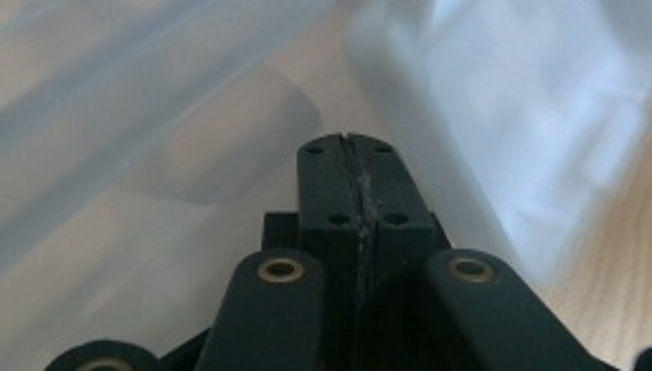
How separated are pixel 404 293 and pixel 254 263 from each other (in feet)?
0.075

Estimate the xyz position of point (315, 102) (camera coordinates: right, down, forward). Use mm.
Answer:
(-3, -25, 169)

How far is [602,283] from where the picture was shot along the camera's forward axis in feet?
0.483

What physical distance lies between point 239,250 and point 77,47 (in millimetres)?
89

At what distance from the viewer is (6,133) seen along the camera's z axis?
0.150m

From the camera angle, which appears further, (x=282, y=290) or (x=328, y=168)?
(x=328, y=168)

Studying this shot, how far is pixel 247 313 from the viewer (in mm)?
65

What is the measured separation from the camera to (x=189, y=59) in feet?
0.565

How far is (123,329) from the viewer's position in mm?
126

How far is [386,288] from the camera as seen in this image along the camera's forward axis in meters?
0.082

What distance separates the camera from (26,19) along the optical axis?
17.4 centimetres

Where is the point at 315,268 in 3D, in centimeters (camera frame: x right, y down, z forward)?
(-0.2, 1.1, 7.3)

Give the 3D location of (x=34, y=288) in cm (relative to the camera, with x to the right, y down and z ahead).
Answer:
(-7.0, 2.5, 12.8)

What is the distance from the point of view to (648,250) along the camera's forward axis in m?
0.154

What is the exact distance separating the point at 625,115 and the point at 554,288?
72mm

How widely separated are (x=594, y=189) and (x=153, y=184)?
125 millimetres

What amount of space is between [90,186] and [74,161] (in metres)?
0.010

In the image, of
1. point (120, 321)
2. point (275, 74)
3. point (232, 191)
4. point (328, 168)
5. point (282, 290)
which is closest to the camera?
point (282, 290)

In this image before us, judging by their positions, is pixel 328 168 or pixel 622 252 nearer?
pixel 328 168

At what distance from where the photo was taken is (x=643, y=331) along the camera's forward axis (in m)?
0.141

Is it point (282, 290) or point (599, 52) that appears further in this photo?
point (599, 52)

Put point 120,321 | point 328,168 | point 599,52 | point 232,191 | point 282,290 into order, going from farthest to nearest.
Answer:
point 599,52 → point 232,191 → point 120,321 → point 328,168 → point 282,290
